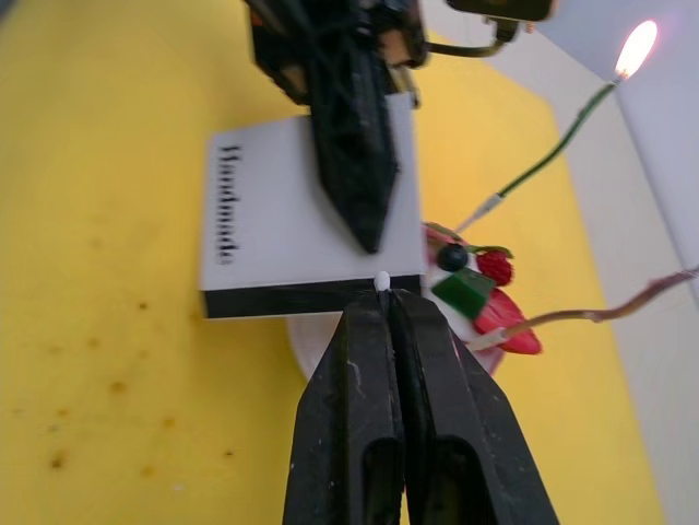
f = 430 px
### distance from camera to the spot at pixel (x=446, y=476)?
It's about 60 millimetres away.

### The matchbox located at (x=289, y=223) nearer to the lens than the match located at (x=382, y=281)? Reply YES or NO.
NO

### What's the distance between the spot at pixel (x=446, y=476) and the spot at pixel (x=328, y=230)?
That's roughly 109 millimetres.

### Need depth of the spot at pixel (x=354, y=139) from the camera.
Around 148 millimetres.

